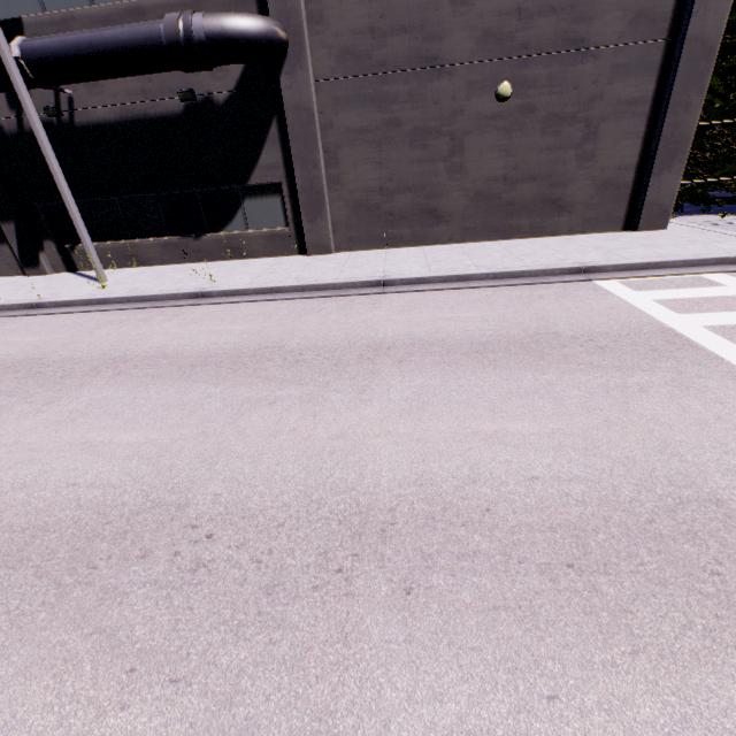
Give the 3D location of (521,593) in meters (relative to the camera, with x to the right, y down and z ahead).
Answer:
(1.14, 1.67, 2.73)

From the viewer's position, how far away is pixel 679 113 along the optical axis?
10.5 m

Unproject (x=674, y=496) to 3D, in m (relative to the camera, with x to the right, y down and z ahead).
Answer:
(2.80, 1.17, 3.36)

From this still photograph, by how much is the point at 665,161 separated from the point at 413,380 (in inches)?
466

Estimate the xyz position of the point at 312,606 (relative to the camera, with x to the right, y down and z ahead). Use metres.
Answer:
(-0.42, 1.80, 2.77)

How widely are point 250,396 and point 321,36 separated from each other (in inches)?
430

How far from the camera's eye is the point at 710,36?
9.69 m

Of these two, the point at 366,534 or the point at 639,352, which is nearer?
the point at 366,534

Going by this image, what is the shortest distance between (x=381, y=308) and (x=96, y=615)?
690cm

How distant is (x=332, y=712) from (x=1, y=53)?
1523 centimetres

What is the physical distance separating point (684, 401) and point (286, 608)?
5.05m

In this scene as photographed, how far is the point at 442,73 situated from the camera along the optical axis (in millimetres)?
10586

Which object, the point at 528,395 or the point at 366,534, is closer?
the point at 366,534

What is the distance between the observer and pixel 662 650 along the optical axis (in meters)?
2.35

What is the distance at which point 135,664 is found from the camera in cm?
254

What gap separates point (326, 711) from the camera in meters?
2.23

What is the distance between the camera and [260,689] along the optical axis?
2350mm

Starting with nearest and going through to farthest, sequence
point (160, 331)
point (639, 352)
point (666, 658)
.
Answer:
point (666, 658) < point (639, 352) < point (160, 331)

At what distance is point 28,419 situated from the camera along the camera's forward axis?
18.0 feet

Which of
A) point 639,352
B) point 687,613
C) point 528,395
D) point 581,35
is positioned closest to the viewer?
point 687,613

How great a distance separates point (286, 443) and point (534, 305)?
6.05 m

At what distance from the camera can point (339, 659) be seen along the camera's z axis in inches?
96.7

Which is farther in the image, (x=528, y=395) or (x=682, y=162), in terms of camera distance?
(x=682, y=162)
